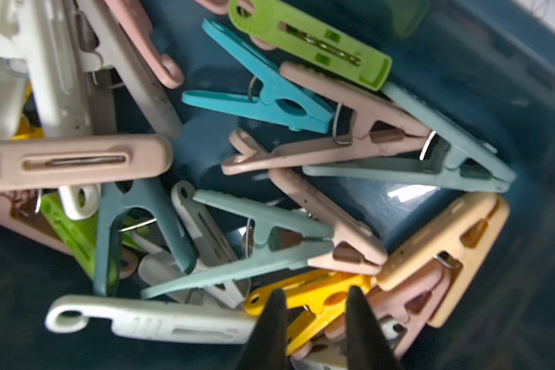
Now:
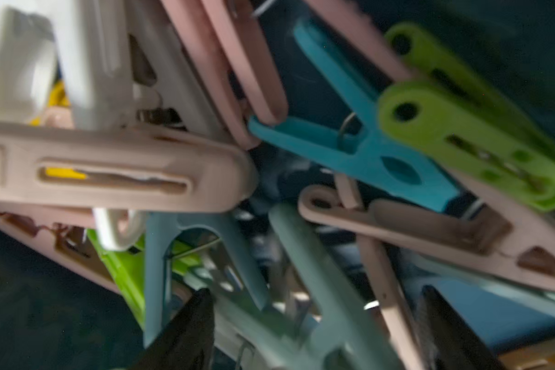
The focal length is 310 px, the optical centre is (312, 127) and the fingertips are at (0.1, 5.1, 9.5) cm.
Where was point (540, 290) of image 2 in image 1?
[394, 159]
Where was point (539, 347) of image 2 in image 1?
[428, 224]
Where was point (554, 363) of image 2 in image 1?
[434, 228]
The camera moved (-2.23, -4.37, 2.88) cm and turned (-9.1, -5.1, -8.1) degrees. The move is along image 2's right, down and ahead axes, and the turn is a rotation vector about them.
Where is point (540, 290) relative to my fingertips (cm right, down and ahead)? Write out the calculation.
In image 1: (394, 159)
Lens distortion: small
Without the rotation = (394, 159) rotated by (9.1, 5.1, 8.1) degrees = (422, 123)
Disparity in y = 123 - 290 = -167 px
Pixels from centre = 123 - 127 = -4 px
Depth = (focal length × move down - pixels from centre × move ahead) / disparity = (310 × (-4.37) - (-4) × 2.88) / (-167) = (-1354.7 - (-11.52)) / (-167) = -1343.18 / (-167) = 8.0 cm
Right of the camera ≈ 5.9 cm
Down from the camera ≈ 3.9 cm
From the fingertips = (right, down, depth) - fingertips = (5.9, 3.9, 8.0) - (0.1, 5.1, 9.5) = (5.8, -1.2, -1.5) cm
Would the fingertips close on that exact spot? no
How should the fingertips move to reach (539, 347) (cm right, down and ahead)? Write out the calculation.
In image 1: (428, 224)
Lens distortion: small
Without the rotation = (428, 224) rotated by (9.1, 5.1, 8.1) degrees = (444, 192)
Disparity in y = 192 - 347 = -155 px
Pixels from centre = 192 - 127 = 65 px
Depth = (focal length × move down - pixels from centre × move ahead) / disparity = (310 × (-4.37) - 65 × 2.88) / (-155) = (-1354.7 - 187.2) / (-155) = -1541.9 / (-155) = 9.9 cm
Right of the camera ≈ 7.3 cm
Down from the camera ≈ 6.6 cm
From the fingertips = (right, down, depth) - fingertips = (7.3, 6.6, 9.9) - (0.1, 5.1, 9.5) = (7.2, 1.5, 0.4) cm
Would the fingertips close on that exact spot? no
